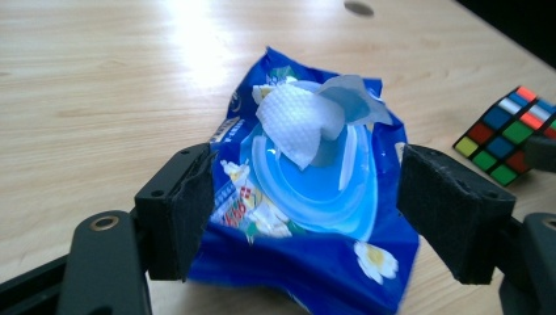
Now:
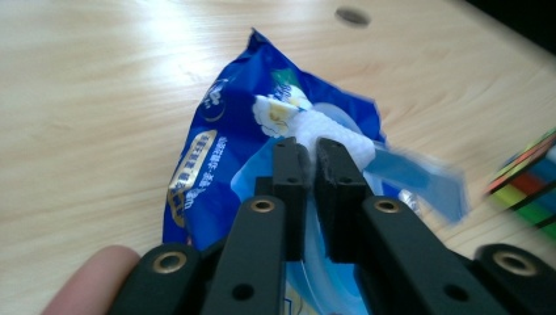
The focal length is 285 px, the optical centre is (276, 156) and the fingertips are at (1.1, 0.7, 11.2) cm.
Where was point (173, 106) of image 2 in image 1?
[203, 58]
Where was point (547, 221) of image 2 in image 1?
[493, 166]
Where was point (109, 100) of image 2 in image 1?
[155, 49]
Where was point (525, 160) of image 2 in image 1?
[480, 115]
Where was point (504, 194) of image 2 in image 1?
[462, 147]
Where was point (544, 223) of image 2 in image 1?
[491, 169]
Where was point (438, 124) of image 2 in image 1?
[421, 93]
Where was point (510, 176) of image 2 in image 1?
[468, 129]
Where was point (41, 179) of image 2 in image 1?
[104, 92]
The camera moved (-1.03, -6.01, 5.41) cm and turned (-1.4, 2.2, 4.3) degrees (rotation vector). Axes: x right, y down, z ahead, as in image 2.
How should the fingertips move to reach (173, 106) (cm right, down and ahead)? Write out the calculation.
In image 1: (203, 58)
Lens distortion: small
With the camera's turn undone = (203, 58) rotated by (1.4, -2.2, -4.3) degrees = (183, 55)
Shift in y = 55 - 106 = -51 px
Pixels from centre = 55 - 156 = -101 px
Depth = (focal length · move down - pixels from centre · move ahead) / shift = (285 · (-6.01) - (-101) · 5.41) / (-51) = (-1712.85 - (-546.41)) / (-51) = -1166.44 / (-51) = 22.9 cm
Right of the camera = (x - centre x) · depth / focal length = (173 - 276) · 22.9 / 285 = -8.3 cm
Down from the camera = (y - centre y) · depth / focal length = (106 - 156) · 22.9 / 285 = -4.0 cm
From the fingertips = (right, down, depth) - fingertips = (-8.3, -4.0, 22.9) - (1.1, 0.7, 11.2) = (-9.4, -4.7, 11.7) cm
Is that point where the fingertips would close? no
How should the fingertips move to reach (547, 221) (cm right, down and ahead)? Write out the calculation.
In image 1: (493, 166)
Lens distortion: small
With the camera's turn undone = (493, 166) rotated by (1.4, -2.2, -4.3) degrees = (476, 143)
Shift in y = 143 - 221 = -78 px
Pixels from centre = 143 - 156 = -13 px
Depth = (focal length · move down - pixels from centre · move ahead) / shift = (285 · (-6.01) - (-13) · 5.41) / (-78) = (-1712.85 - (-70.33)) / (-78) = -1642.52 / (-78) = 21.1 cm
Right of the camera ≈ 20.3 cm
Down from the camera ≈ 4.8 cm
From the fingertips = (right, down, depth) - fingertips = (20.3, 4.8, 21.1) - (1.1, 0.7, 11.2) = (19.2, 4.1, 9.9) cm
Is that point where the fingertips would close? no
